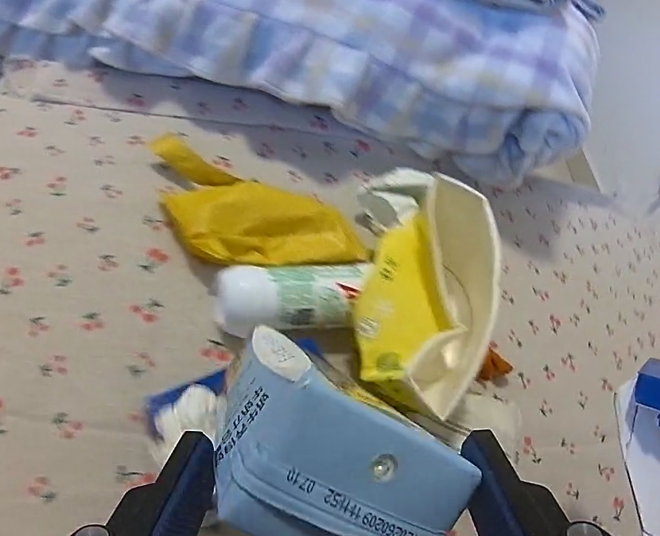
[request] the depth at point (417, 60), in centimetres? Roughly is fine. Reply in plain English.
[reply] Roughly 36 centimeters from the viewpoint.
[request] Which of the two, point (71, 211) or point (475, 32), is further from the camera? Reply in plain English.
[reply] Point (475, 32) is the farther one.
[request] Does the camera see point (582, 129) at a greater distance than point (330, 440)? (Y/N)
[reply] Y
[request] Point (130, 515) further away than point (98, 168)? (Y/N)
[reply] N
